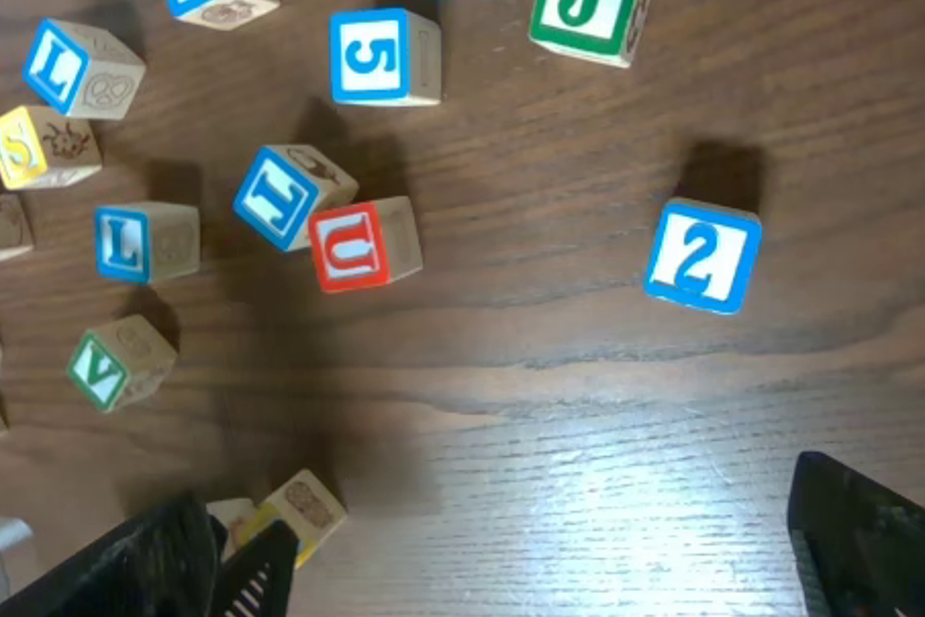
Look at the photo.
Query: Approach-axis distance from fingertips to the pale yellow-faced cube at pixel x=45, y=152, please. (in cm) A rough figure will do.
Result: Approx. 21cm.
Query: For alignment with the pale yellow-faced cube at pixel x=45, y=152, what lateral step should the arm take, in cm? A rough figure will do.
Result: My estimate is 19cm left.
